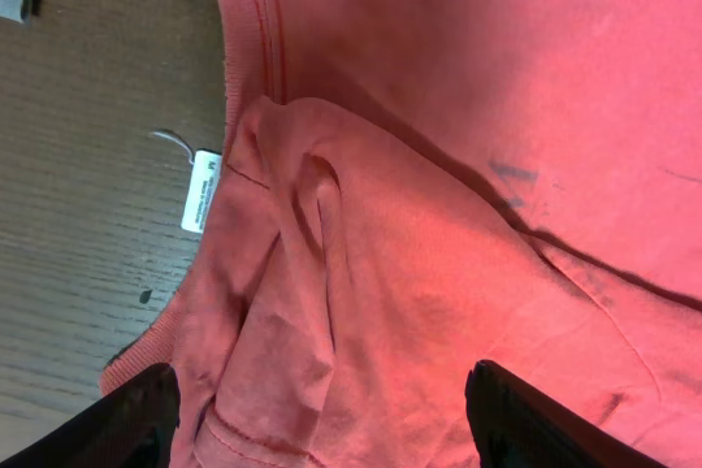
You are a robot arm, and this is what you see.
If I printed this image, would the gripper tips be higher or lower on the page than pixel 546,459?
Higher
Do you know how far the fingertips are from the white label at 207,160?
Roughly 10.3cm
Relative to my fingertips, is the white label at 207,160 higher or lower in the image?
Higher
